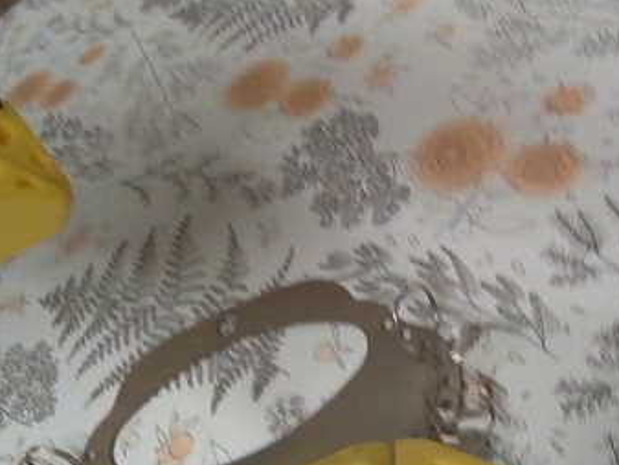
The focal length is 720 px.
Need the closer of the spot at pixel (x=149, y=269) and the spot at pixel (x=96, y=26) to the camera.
the spot at pixel (x=149, y=269)
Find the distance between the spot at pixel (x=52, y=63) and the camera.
55.0 cm
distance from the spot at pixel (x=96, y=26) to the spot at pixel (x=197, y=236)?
27.3 cm
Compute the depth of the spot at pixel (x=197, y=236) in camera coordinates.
35.9 cm
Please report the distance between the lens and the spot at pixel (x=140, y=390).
31.6 cm
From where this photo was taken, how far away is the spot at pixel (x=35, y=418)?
33.5 cm
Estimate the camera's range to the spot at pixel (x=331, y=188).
33.7 cm
